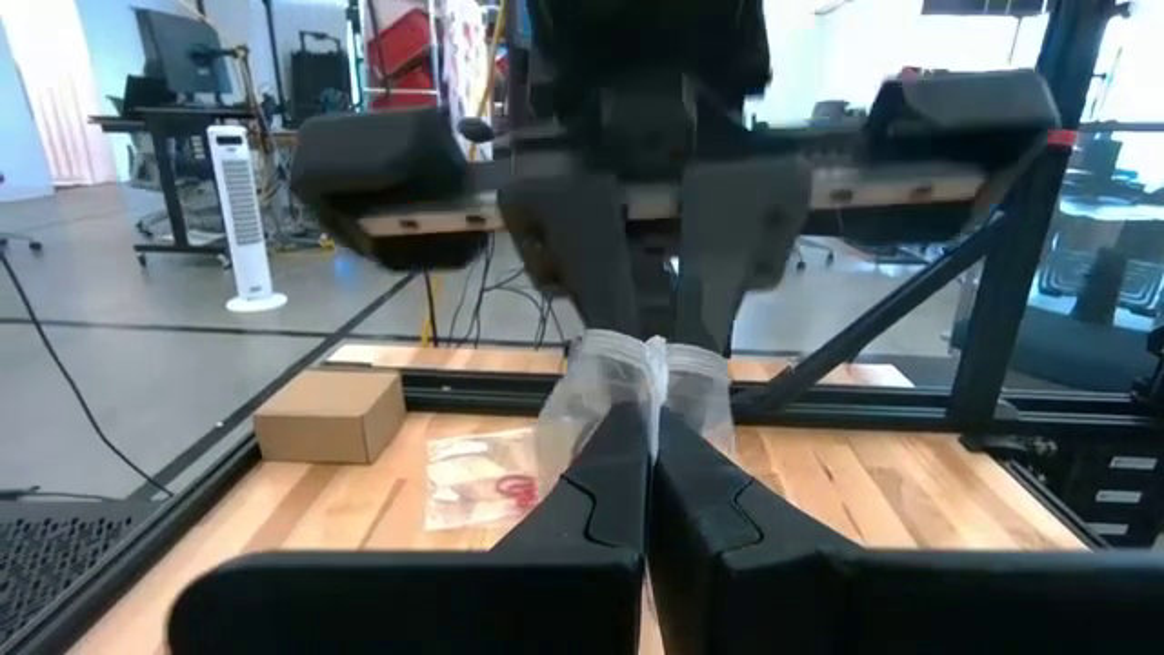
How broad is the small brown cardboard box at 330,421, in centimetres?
roughly 13.6 centimetres

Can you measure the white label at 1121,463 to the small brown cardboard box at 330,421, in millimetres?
roughly 818 millimetres

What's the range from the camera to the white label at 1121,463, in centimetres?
roughly 62.6 centimetres

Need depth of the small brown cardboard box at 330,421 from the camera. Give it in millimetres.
roughly 546 millimetres

